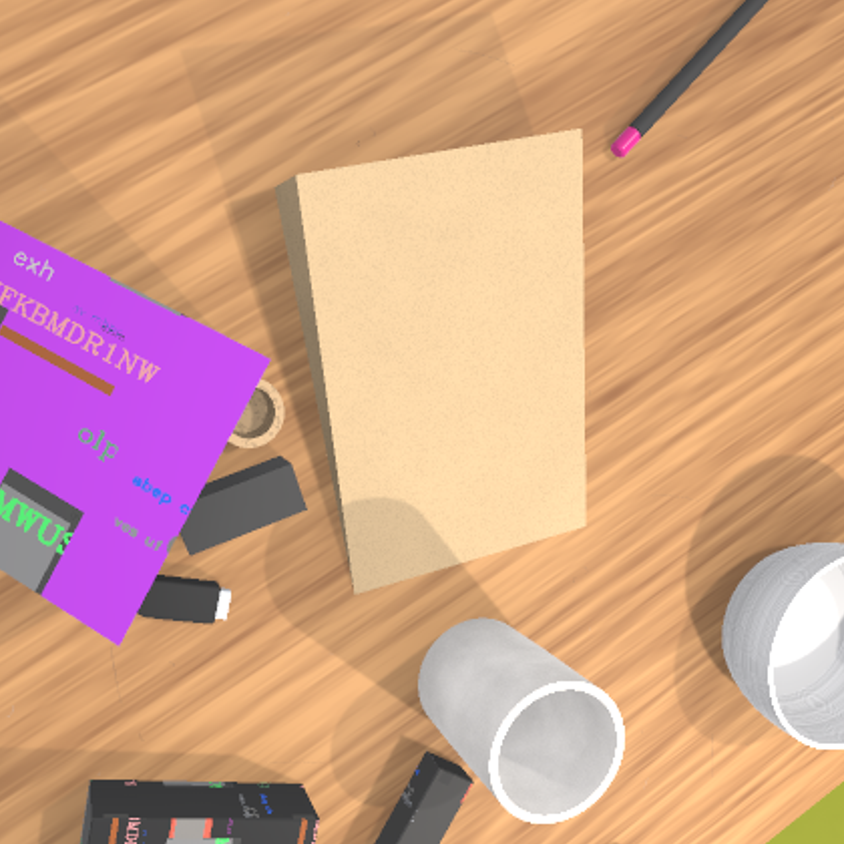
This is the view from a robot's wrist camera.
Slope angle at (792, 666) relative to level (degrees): 0 degrees
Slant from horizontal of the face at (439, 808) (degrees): 0 degrees
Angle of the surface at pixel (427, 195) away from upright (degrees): 79 degrees
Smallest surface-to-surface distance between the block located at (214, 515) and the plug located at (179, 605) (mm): 17 millimetres
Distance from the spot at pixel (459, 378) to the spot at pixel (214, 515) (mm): 137 millimetres
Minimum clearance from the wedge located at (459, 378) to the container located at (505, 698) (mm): 33 millimetres
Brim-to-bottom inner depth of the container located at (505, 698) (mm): 86 millimetres
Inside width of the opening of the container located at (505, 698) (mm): 62 millimetres
